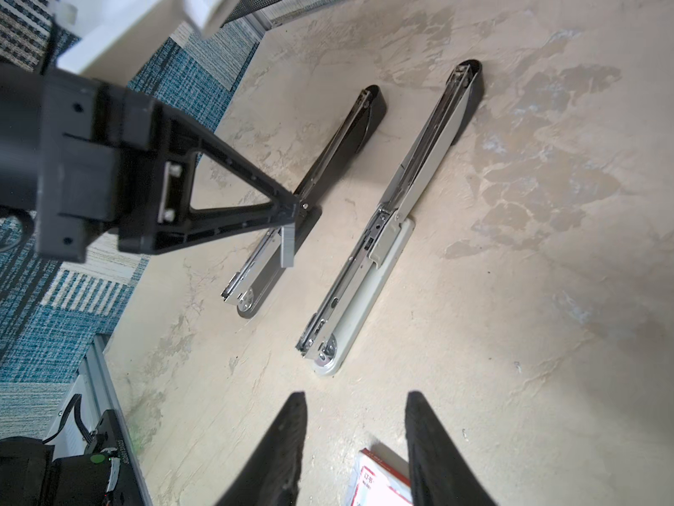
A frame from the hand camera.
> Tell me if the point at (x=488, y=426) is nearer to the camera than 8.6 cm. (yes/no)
No
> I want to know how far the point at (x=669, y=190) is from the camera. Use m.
0.154 m
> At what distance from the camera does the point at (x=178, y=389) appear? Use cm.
39.0 cm
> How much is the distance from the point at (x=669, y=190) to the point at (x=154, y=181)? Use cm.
27.8 cm
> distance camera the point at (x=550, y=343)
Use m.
0.167 m
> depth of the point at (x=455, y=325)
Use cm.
20.5 cm
